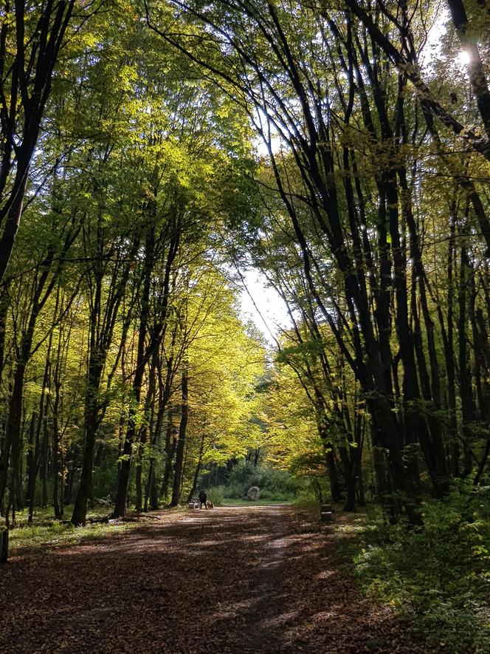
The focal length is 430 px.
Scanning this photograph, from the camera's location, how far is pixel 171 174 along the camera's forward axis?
12008 millimetres

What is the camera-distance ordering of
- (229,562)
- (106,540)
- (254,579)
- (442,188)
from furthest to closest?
(106,540)
(229,562)
(254,579)
(442,188)

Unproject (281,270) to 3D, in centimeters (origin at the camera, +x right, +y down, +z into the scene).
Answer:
(122, -190, 1432)

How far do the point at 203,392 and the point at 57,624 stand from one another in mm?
17219

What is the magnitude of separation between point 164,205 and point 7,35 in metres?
6.77

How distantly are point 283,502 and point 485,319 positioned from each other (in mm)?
23704

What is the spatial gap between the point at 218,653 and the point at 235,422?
1922 cm

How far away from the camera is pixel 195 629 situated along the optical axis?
191 inches

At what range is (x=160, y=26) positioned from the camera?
850 cm

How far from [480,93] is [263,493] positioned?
37259 mm

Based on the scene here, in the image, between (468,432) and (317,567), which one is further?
(468,432)

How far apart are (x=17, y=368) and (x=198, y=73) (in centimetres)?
899

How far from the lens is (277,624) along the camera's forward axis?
194 inches

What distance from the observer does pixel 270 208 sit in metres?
13.1

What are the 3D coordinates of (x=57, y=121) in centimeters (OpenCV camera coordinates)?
(-378, -414, 866)

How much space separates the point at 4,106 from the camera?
6.39 meters

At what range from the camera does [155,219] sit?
1279 cm

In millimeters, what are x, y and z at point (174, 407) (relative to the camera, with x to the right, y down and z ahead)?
(-3898, 4449, 23719)

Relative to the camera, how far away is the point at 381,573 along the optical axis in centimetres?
623

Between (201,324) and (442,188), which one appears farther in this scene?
(201,324)

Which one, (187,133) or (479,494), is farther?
(187,133)

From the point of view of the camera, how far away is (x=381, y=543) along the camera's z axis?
26.2 feet

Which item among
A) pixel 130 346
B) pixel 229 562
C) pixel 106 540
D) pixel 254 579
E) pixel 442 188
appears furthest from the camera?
pixel 130 346
